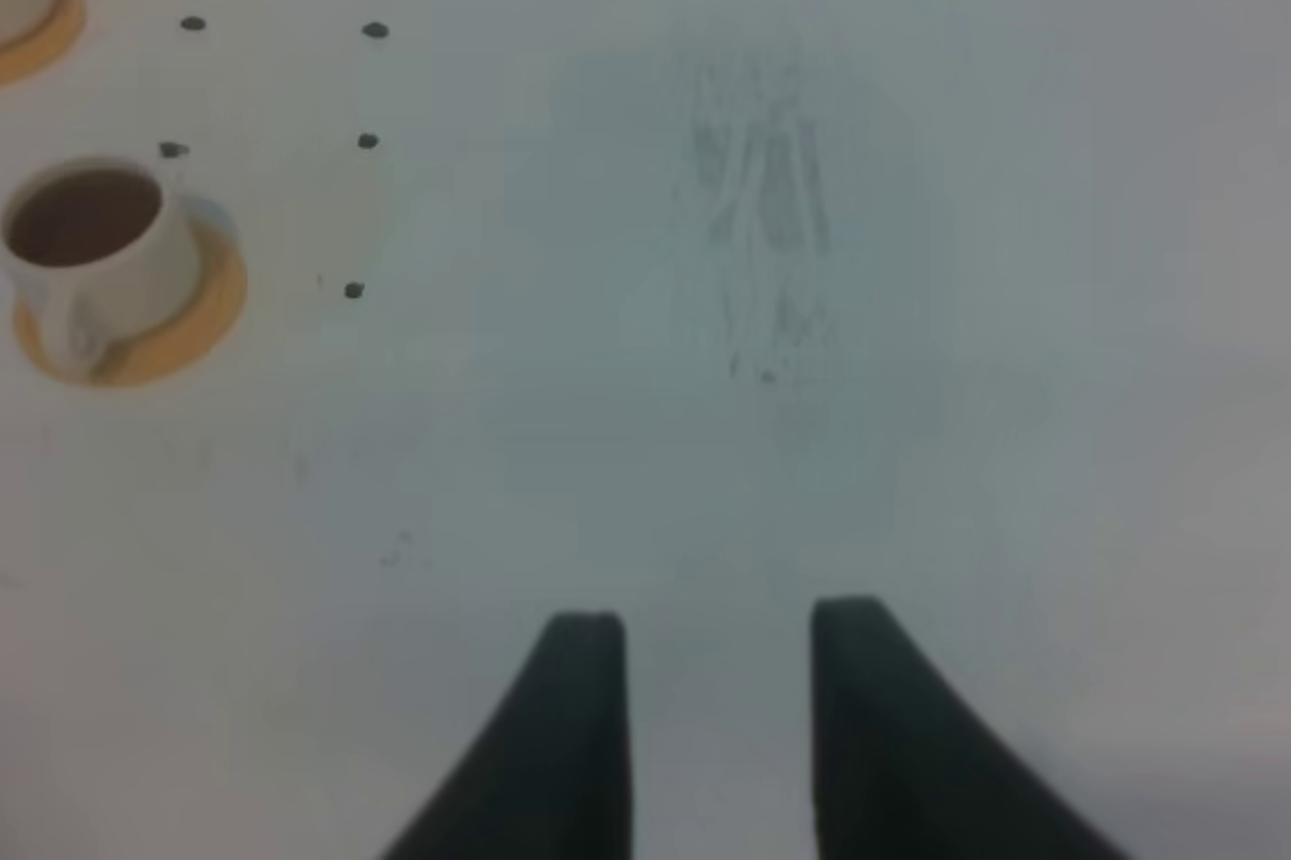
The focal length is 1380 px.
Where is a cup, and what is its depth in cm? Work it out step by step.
Pixel: (97, 251)
Edges: (59, 165), (139, 333)
Apparent span = √((139 - 59)² + (333 - 165)²) = 186 px
True span ≈ 6.2 cm
Depth = focal length × true span / apparent span = 1380 × 6.2 / 186 = 46.0 cm
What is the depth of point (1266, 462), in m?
0.411
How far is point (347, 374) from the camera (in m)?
0.442
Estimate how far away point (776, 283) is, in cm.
46.1
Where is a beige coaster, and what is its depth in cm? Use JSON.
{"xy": [180, 342], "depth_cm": 44.6}
